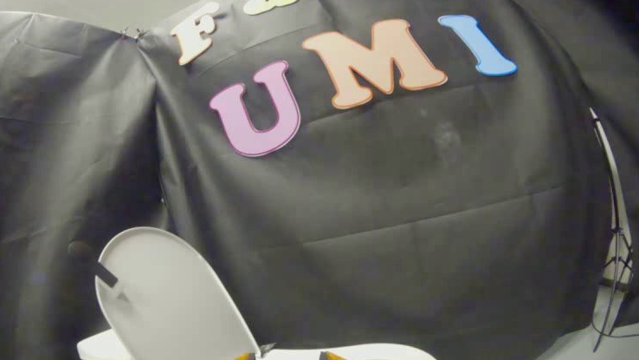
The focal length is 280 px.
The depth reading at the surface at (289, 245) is 708 mm.
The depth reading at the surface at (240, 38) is 902 mm.
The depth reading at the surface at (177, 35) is 1053 mm.
